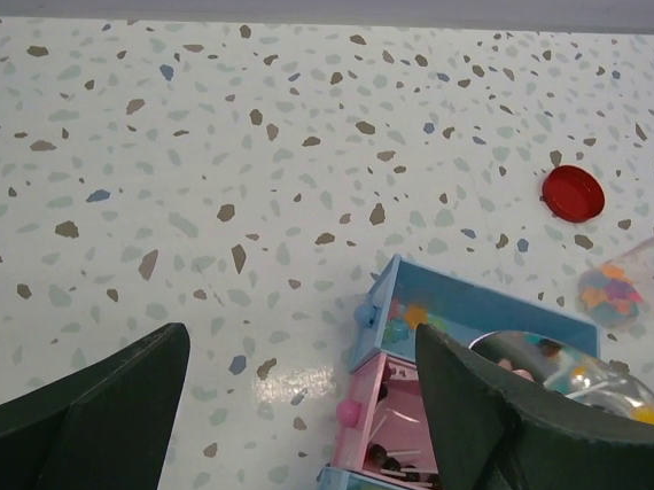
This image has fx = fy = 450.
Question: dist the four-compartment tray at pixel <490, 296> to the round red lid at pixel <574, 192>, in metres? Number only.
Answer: 0.220

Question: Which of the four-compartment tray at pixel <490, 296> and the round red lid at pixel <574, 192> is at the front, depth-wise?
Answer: four-compartment tray

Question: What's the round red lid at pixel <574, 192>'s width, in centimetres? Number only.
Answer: 6.5

